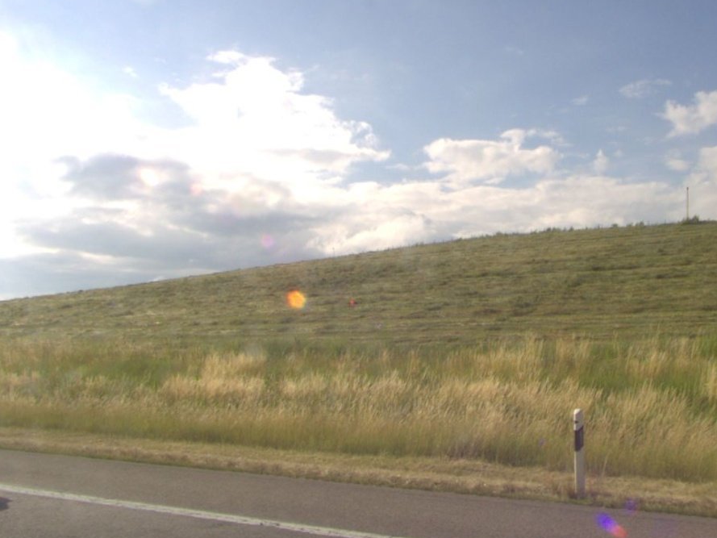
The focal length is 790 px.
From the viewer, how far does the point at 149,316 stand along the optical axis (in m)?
57.9

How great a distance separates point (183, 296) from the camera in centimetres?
7069

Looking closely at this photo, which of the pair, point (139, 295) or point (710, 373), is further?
point (139, 295)

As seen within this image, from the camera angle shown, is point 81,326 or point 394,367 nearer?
point 394,367

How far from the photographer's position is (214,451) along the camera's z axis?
15.1 meters

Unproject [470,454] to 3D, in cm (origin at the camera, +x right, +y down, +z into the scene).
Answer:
(192, 303, 1315)

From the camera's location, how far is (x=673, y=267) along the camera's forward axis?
48731 millimetres

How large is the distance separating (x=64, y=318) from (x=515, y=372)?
48904 mm

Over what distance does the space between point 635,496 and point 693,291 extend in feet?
101

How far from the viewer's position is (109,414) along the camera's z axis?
19824 mm

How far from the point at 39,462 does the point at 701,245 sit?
5514 centimetres

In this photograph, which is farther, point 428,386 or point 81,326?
point 81,326

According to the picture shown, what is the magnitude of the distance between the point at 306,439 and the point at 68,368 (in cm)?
2148

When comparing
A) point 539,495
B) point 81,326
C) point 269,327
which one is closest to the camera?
point 539,495

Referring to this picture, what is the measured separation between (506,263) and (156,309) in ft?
90.8

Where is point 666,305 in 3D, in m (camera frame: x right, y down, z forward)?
(13.76, 1.49, 34.26)

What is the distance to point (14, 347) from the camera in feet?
152

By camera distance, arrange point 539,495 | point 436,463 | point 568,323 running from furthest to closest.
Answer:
1. point 568,323
2. point 436,463
3. point 539,495

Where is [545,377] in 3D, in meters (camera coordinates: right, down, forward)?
(5.22, 2.86, 21.49)

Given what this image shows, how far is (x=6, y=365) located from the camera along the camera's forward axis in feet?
123

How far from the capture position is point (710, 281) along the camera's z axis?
40224mm

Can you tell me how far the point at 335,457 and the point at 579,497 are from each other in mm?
5799

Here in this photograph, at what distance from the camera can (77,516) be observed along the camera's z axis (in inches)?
326
